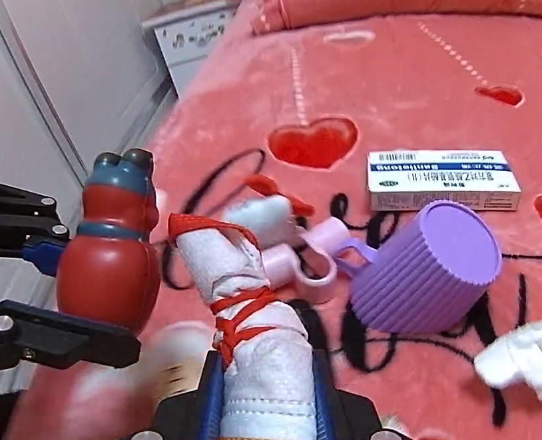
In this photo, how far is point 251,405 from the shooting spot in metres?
0.10

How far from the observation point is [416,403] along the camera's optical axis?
181mm

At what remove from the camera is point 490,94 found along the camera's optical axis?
0.40 m

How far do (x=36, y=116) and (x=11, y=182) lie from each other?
0.21 metres

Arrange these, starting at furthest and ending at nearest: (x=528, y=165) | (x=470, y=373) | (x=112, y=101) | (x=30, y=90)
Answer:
1. (x=112, y=101)
2. (x=30, y=90)
3. (x=528, y=165)
4. (x=470, y=373)

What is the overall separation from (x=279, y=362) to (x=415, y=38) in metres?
0.62

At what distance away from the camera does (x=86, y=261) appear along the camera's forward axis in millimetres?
133

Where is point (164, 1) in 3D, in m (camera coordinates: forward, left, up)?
(1.784, 0.509, 1.094)

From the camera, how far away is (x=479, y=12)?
661 millimetres

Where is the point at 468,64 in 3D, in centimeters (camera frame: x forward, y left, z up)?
(47.6, -26.1, 21.2)

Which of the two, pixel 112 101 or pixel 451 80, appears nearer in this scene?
pixel 451 80

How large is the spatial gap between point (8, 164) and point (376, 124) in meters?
0.88

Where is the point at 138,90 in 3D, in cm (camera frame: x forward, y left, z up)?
(153.1, 52.1, 52.9)

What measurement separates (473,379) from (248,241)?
0.459 feet

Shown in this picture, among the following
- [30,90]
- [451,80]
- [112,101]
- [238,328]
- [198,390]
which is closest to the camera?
[198,390]

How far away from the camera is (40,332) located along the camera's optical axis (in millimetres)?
118

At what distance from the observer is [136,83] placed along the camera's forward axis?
4.971ft

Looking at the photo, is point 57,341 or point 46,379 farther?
point 46,379

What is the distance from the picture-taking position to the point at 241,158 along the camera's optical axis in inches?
15.04

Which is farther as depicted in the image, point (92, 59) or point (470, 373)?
point (92, 59)

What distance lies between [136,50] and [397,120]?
57.57 inches

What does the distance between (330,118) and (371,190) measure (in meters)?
0.15

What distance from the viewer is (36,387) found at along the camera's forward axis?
228 millimetres
